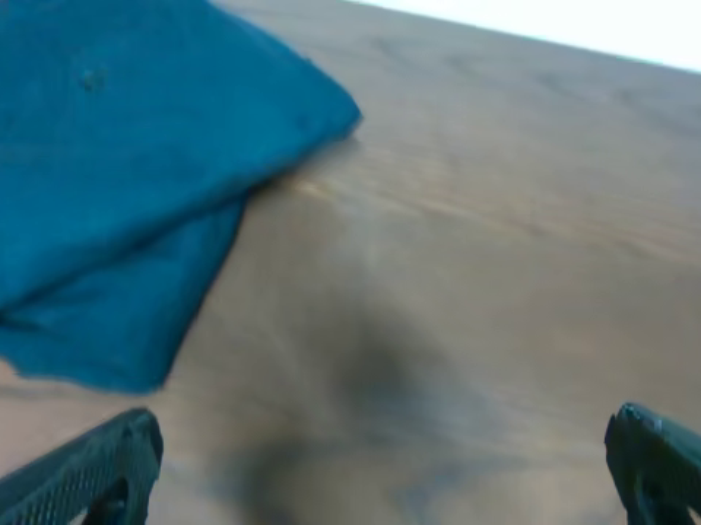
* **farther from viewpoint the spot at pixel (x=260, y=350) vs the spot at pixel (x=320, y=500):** spot at pixel (x=260, y=350)
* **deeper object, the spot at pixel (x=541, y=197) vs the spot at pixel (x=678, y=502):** spot at pixel (x=541, y=197)
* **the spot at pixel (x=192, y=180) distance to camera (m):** 0.305
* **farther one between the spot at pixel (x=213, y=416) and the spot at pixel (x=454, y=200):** spot at pixel (x=454, y=200)
